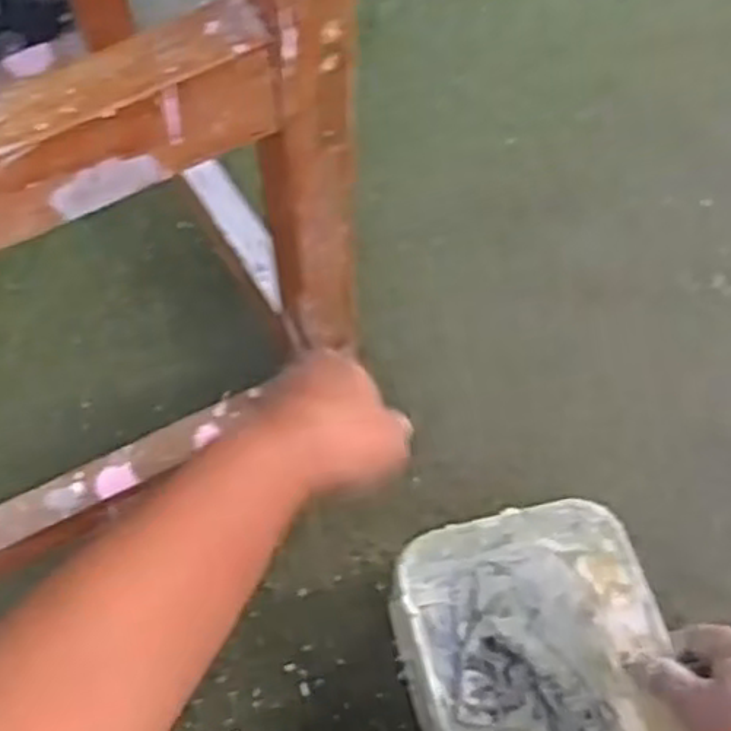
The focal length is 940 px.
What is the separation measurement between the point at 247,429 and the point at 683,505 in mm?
408

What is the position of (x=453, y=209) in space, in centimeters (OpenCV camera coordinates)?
(6.2, -11.4, 76.1)

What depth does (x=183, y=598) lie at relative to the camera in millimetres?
325

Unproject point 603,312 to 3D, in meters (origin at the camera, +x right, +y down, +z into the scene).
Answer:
(0.172, -0.034, 0.749)

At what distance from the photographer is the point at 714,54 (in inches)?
34.61

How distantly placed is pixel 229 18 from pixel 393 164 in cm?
43.1

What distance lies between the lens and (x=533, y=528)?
0.62m

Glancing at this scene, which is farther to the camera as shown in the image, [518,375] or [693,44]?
[693,44]

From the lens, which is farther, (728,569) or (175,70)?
(728,569)

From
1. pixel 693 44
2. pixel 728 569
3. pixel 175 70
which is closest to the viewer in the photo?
pixel 175 70

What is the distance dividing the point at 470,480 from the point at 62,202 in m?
0.40

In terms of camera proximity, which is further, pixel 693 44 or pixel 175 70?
pixel 693 44

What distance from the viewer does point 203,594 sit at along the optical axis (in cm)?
33.5

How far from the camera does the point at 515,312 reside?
0.73m

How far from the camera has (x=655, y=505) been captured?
67.8 cm

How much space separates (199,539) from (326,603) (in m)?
0.29

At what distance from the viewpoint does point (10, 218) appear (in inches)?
13.48

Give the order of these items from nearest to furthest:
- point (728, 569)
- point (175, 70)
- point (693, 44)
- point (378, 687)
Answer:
point (175, 70)
point (378, 687)
point (728, 569)
point (693, 44)

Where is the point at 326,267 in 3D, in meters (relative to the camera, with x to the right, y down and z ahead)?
(-0.022, -0.047, 0.492)

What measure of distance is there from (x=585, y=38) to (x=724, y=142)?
0.14 metres

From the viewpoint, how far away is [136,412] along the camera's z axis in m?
0.67

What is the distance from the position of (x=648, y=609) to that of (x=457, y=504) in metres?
0.15

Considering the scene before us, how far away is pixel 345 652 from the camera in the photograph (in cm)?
60.7
